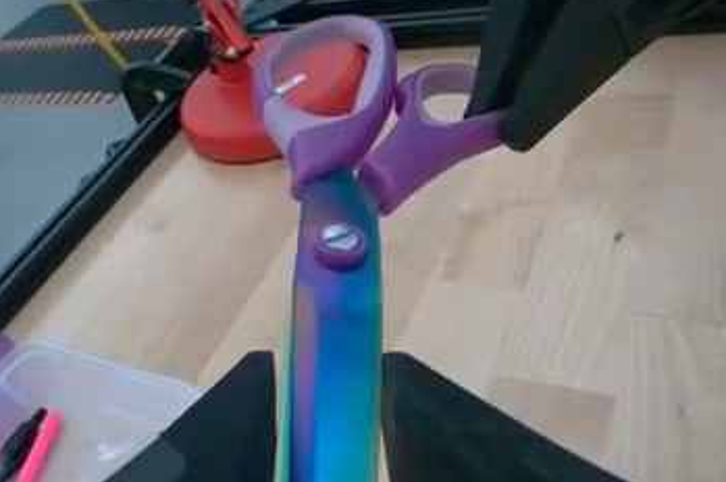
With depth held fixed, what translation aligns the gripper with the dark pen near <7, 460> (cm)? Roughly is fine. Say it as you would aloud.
Fourteen centimetres to the left / fifteen centimetres down.
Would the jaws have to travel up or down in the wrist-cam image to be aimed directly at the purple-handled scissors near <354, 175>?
Up.
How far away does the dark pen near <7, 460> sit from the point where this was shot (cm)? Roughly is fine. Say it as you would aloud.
Thirty-three centimetres.
